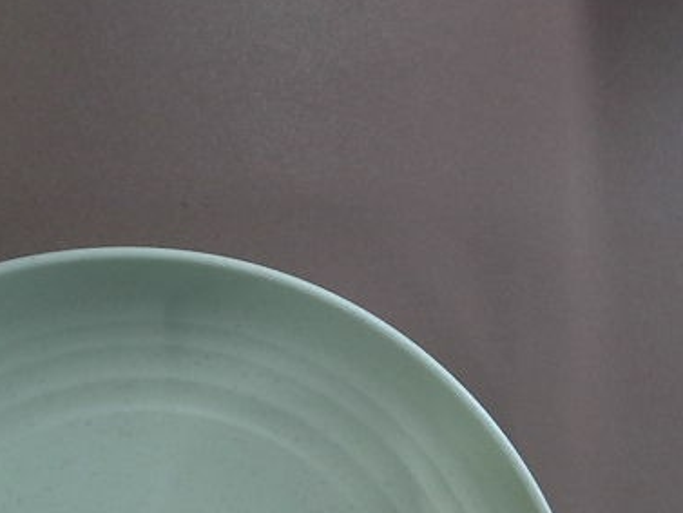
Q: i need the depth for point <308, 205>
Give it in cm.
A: ~24.0 cm
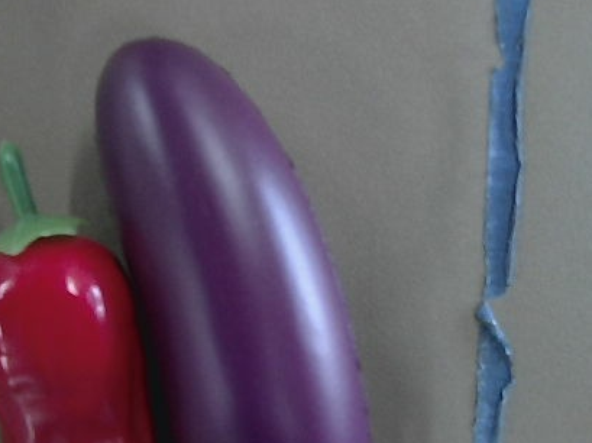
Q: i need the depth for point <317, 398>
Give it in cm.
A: ~13.2 cm
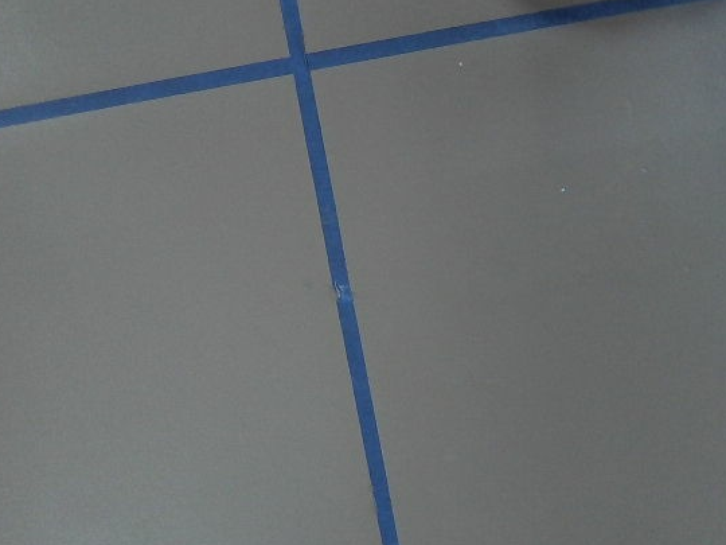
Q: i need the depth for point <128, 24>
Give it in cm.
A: ~36.4 cm
